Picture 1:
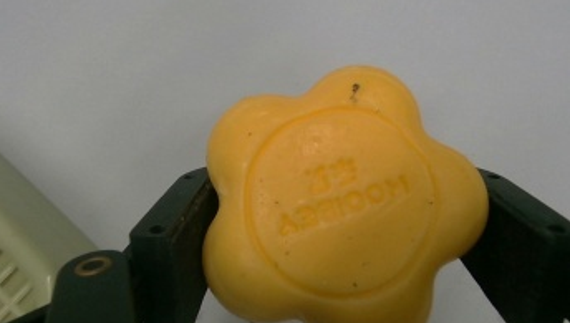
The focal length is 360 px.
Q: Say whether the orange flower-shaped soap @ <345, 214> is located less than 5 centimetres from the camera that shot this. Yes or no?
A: no
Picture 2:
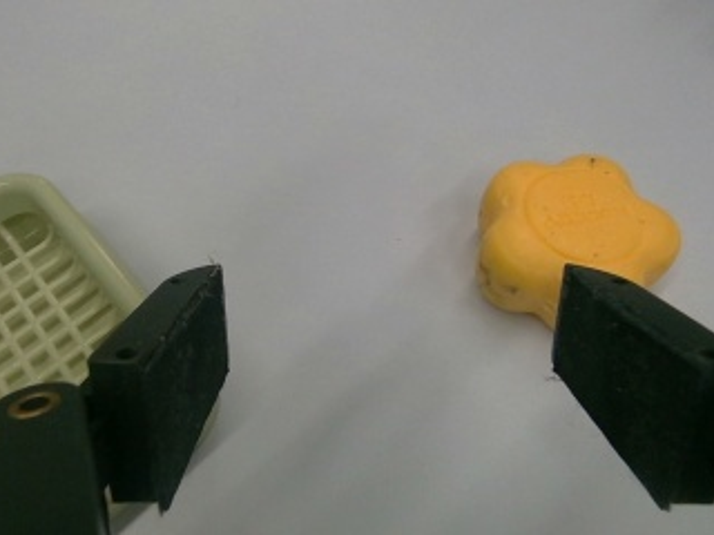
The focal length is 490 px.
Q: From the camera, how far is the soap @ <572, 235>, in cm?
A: 15.4 centimetres
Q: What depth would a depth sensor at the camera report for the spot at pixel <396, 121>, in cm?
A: 23.0 centimetres
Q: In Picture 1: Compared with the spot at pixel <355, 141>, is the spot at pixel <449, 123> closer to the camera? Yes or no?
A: no
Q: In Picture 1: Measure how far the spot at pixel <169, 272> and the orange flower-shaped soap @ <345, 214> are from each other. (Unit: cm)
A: 3.4 centimetres
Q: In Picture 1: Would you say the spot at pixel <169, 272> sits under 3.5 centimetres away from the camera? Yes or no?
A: no
